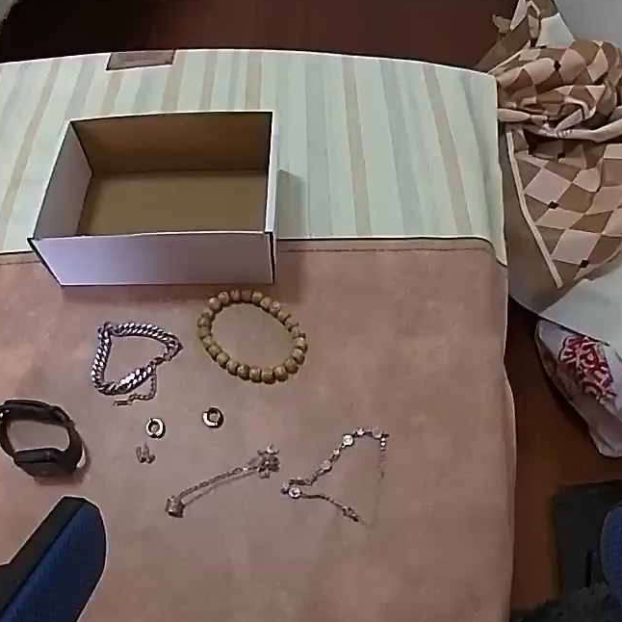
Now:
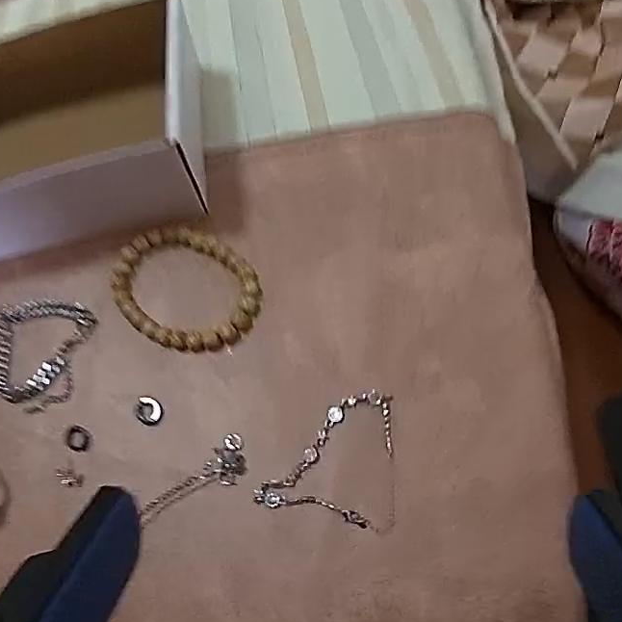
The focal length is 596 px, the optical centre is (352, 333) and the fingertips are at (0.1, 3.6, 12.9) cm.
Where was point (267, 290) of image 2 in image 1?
[311, 348]
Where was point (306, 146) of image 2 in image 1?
[352, 248]
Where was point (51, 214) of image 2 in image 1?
[159, 262]
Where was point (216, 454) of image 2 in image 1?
[258, 455]
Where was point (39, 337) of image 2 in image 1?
[134, 349]
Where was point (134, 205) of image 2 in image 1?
[223, 269]
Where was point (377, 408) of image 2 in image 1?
[378, 441]
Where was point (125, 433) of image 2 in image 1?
[192, 431]
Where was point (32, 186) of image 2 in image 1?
[151, 238]
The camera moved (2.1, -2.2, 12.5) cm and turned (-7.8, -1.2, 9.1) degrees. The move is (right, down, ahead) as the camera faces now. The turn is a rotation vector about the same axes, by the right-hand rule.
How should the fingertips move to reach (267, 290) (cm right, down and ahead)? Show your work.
Same point in image 1: (311, 348)
Lens distortion: small
Corrected for the turn = (311, 348) rotated by (7.8, 1.2, -9.1) degrees = (320, 272)
Disparity in x = 320 − 267 = 53 px
Pixels from centre = 320 − 352 = -32 px
Depth = (focal length × move right − pixels from centre × move ahead) / disparity = (596 × 2.1 − (-32) × 12.5) / 53 = (1251.6 − (-400)) / 53 = 1651.6 / 53 = 31.2 cm
Right of the camera = (x − centre x) × depth / focal length = (267 − 352) × 31.2 / 596 = -4.4 cm
Down from the camera = (y − centre y) × depth / focal length = (290 − 333) × 31.2 / 596 = -2.3 cm
From the fingertips = (right, down, depth) − fingertips = (-4.4, -2.3, 31.2) − (0.1, 3.6, 12.9) = (-4.5, -5.9, 18.3) cm
Between the fingers? no
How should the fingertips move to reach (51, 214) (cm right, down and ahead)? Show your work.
Same point in image 1: (159, 262)
Lens distortion: too large to triangulate
Estimated depth ≈ 28.9 cm
Right of the camera ≈ -16.3 cm
Down from the camera ≈ -6.5 cm
From the fingertips = (right, down, depth) − fingertips = (-16.3, -6.5, 28.9) − (0.1, 3.6, 12.9) = (-16.4, -10.1, 16.0) cm
Between the fingers? no
